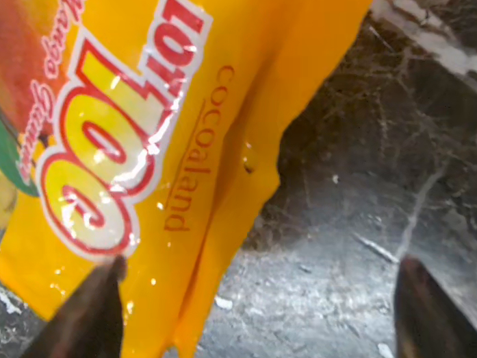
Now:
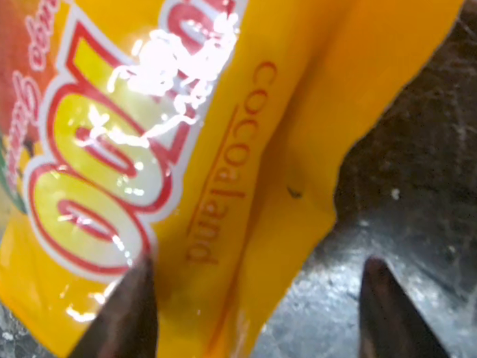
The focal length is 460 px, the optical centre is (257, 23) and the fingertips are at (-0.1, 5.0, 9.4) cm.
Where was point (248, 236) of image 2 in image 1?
[214, 207]
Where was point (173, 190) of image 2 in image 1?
[155, 170]
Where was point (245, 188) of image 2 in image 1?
[211, 165]
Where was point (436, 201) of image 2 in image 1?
[366, 182]
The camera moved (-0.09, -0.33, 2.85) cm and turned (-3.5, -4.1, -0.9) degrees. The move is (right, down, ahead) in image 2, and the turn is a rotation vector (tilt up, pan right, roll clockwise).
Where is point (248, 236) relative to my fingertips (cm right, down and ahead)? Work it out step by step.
Same point in image 1: (214, 207)
Lens distortion: small
Corrected for the turn = (214, 207) rotated by (3.5, 4.1, 0.9) degrees = (245, 174)
Disparity in y = 174 - 236 = -62 px
Pixels from centre = 174 - 23 = 151 px
Depth = (focal length · move down - pixels from centre · move ahead) / disparity = (460 · (-0.33) - 151 · 2.85) / (-62) = (-151.8 - 430.35) / (-62) = -582.15 / (-62) = 9.4 cm
Right of the camera ≈ -0.2 cm
Down from the camera ≈ 4.1 cm
From the fingertips = (right, down, depth) - fingertips = (-0.2, 4.1, 9.4) - (-0.1, 5.0, 9.4) = (-0.1, -0.9, 0.0) cm
Between the fingers? yes
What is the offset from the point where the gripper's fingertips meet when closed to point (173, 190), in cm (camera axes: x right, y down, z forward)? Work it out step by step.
Same point in image 1: (155, 170)
Lens distortion: small
Corrected for the turn = (155, 170) rotated by (3.5, 4.1, 0.9) degrees = (188, 137)
Disparity in y = 137 - 190 = -53 px
Pixels from centre = 137 - 23 = 114 px
Depth = (focal length · move down - pixels from centre · move ahead) / disparity = (460 · (-0.33) - 114 · 2.85) / (-53) = (-151.8 - 324.9) / (-53) = -476.7 / (-53) = 9.0 cm
Right of the camera ≈ -1.7 cm
Down from the camera ≈ 3.0 cm
From the fingertips = (right, down, depth) - fingertips = (-1.7, 3.0, 9.0) - (-0.1, 5.0, 9.4) = (-1.6, -2.0, -0.4) cm
Between the fingers? no
